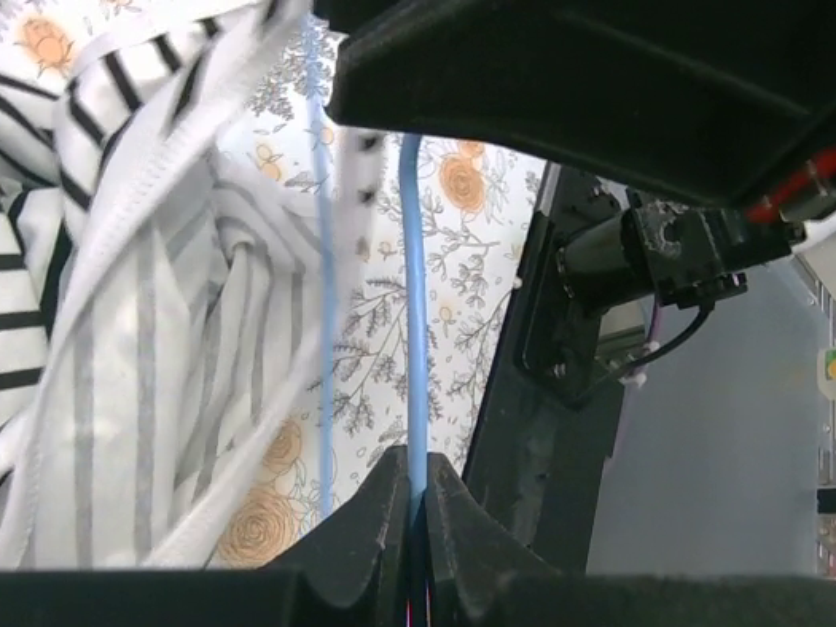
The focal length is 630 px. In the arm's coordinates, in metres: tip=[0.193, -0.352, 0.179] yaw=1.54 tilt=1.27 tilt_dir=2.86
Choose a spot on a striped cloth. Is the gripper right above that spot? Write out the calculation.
Striped cloth: pixel (125, 279)
Going straight down, the gripper lands at: (186, 512)
Offset right in the image ≈ -0.055 m
Offset up in the image ≈ 0.059 m
Image right, in the arm's axes = (cos(yaw), sin(yaw)) = (cos(1.54), sin(1.54)) = (0.031, 1.000)
Image up, in the arm's axes = (-sin(yaw), cos(yaw)) = (-1.000, 0.031)
Move = offset right × image right + offset up × image up = -0.055 × (0.031, 1.000) + 0.059 × (-1.000, 0.031) = (-0.061, -0.053) m
Target = tip + move = (0.193, -0.352) + (-0.061, -0.053) = (0.132, -0.405) m
Length of the move = √((-0.061)² + (-0.053)²) = 0.081 m
Lined up (within 0.02 m)? 0.081 ≥ 0.02, so no
